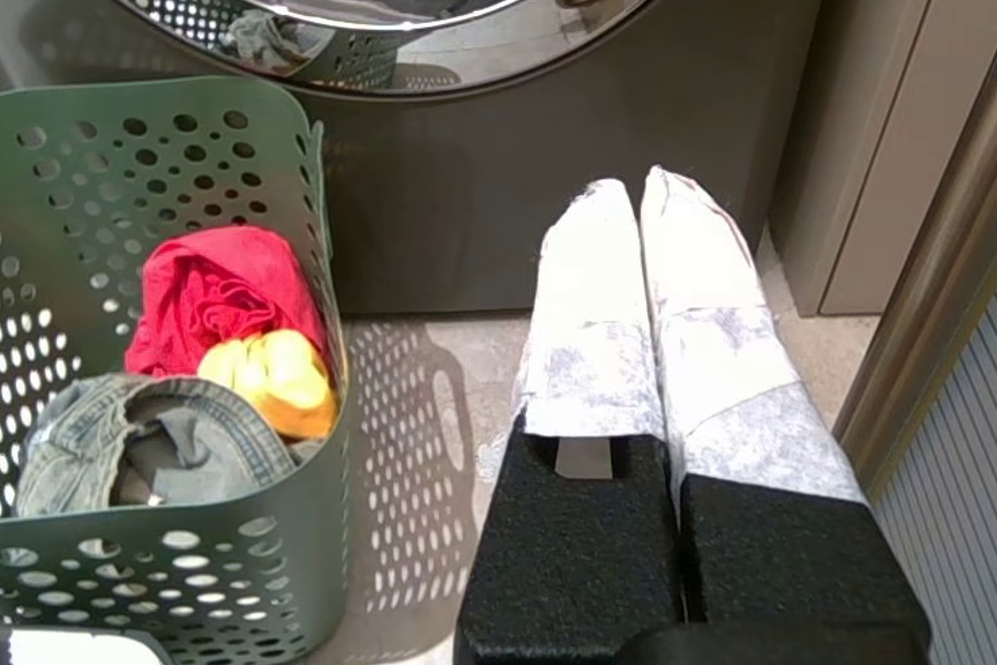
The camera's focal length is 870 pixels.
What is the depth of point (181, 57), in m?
0.651
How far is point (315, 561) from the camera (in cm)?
52.6
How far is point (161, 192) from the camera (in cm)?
71.4
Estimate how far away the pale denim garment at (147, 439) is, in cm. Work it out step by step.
True size ≈ 17.8 cm
Opposite edges: (24, 448), (271, 430)
Apparent size = √((271 - 24)² + (448 - 430)²) = 248 px
Distance from the camera = focal length × true size / apparent size = 870 × 17.8 / 248 = 62.4 cm
